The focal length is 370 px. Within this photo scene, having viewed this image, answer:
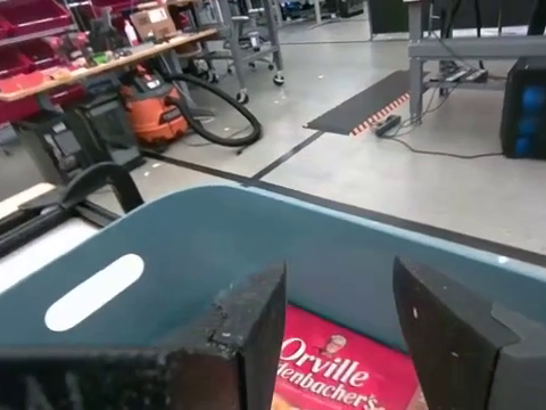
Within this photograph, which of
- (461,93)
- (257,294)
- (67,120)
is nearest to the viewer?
(257,294)

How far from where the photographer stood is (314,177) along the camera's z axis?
2.04 m

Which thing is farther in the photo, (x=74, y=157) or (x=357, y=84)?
(x=357, y=84)

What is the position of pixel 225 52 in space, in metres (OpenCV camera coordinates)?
(-0.429, -1.405, 3.451)

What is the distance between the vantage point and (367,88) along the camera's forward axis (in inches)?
118.95

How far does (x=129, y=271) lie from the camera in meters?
0.24

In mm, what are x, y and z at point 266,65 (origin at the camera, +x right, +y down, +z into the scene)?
(-60, -1528, 4060)

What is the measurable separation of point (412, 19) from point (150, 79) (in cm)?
183.9

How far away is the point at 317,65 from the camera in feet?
12.60

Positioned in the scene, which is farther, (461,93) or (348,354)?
(461,93)

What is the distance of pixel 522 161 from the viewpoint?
179.7 cm

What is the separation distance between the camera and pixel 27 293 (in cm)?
19.7

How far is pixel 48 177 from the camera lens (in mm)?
2514

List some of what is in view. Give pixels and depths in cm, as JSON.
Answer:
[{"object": "top bag", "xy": [324, 367], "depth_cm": 20.6}]

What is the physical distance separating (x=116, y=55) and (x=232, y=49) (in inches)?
38.23

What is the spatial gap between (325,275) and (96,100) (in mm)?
2684

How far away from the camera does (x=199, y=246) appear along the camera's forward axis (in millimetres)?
256

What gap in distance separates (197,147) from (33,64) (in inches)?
65.13
